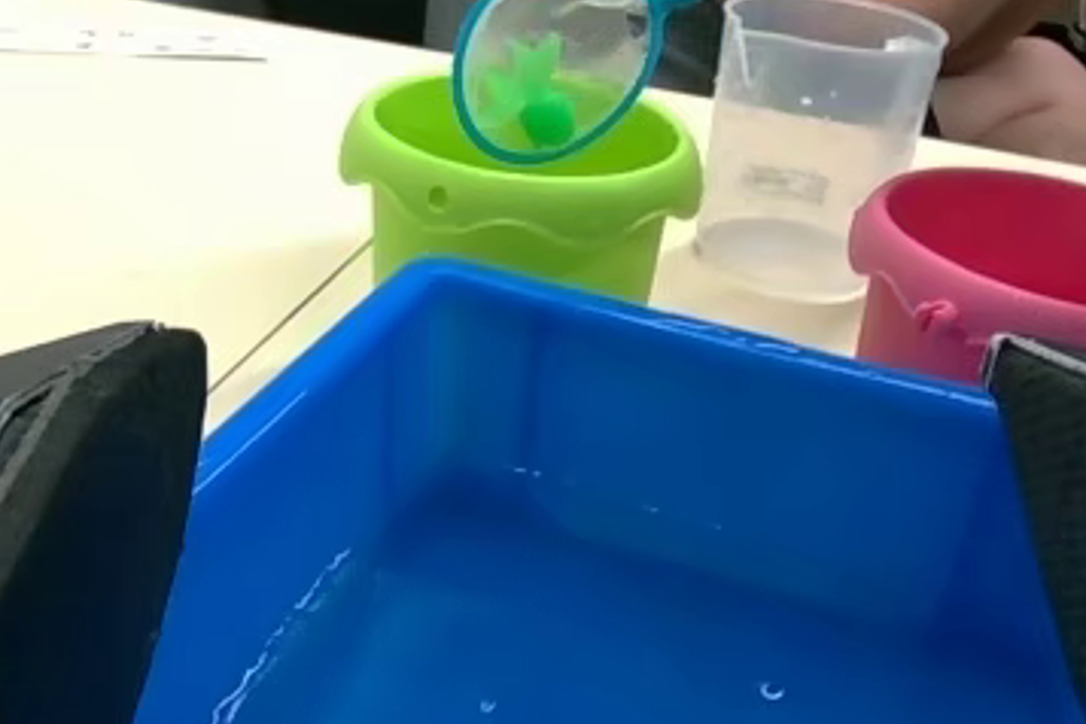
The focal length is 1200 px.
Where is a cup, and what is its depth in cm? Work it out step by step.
Location: (822, 74)
Endpoints: (714, 131), (906, 163)
Size in pixels = √((906 − 714)² + (163 − 131)²) = 195 px
True size ≈ 8.4 cm
Distance from the camera = focal length × true size / size in pixels = 1200 × 8.4 / 195 = 51.7 cm
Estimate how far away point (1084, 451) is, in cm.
8.5
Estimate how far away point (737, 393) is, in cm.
29.3
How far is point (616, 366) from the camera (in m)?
0.302
